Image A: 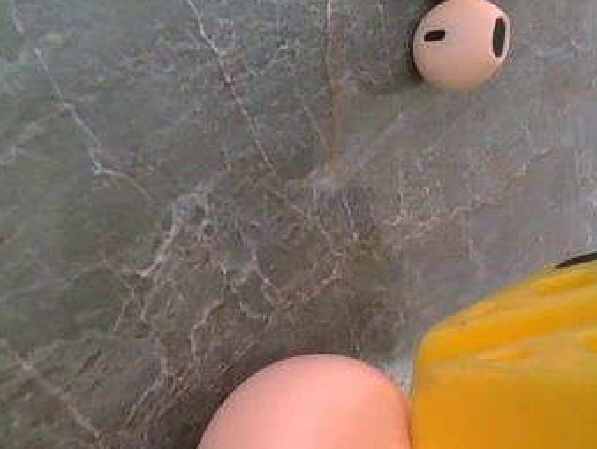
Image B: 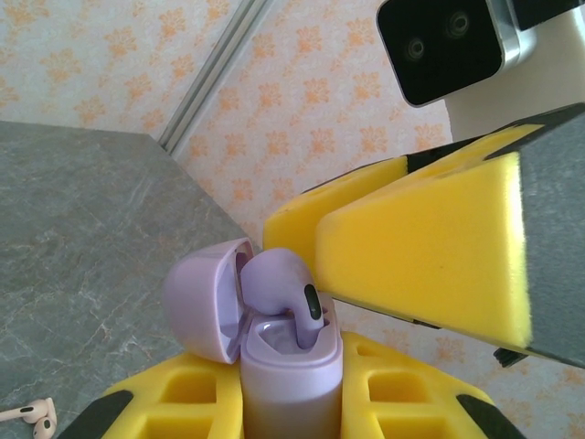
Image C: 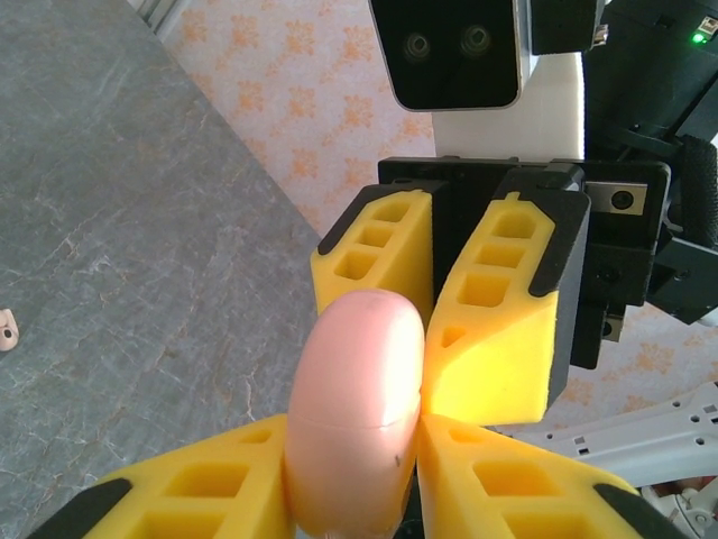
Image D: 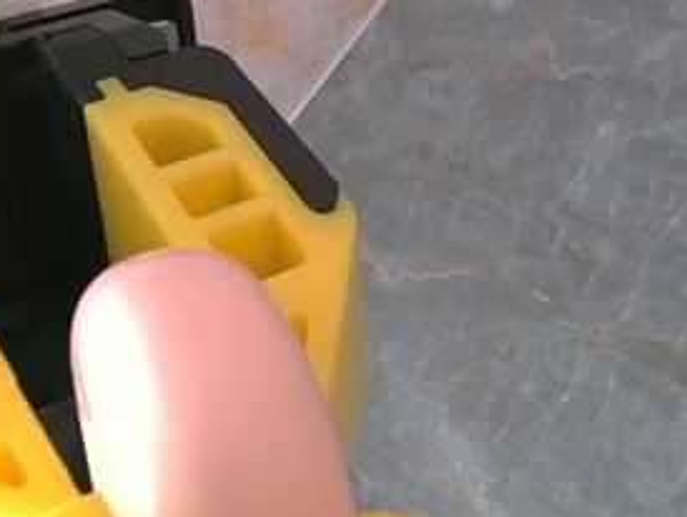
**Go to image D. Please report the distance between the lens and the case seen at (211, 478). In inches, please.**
3.1 in

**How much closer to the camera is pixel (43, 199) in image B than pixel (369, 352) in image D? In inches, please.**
3.9 in

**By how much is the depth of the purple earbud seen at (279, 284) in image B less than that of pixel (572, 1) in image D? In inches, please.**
18.0 in

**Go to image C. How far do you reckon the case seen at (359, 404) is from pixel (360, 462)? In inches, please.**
0.4 in

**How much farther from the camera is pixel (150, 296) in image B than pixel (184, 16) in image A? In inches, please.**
13.2 in

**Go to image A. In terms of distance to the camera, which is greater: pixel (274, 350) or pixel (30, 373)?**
pixel (274, 350)

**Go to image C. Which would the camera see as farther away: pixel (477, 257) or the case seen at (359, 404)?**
pixel (477, 257)

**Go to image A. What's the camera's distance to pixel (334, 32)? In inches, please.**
4.4 in

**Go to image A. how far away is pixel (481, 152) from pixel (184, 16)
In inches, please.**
3.0 in

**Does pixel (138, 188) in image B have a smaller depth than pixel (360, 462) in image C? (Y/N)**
N

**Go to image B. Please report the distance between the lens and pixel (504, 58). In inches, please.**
4.5 in

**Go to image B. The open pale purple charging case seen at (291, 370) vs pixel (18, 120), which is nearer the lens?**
the open pale purple charging case seen at (291, 370)

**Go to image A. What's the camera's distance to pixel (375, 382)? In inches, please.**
3.9 in

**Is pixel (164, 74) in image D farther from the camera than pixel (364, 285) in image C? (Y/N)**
Y

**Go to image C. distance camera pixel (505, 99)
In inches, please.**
5.3 in

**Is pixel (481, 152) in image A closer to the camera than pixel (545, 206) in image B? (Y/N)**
N

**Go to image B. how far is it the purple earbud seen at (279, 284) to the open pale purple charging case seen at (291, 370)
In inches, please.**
0.8 in

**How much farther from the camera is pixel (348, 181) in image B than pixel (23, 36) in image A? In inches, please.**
1.4 in

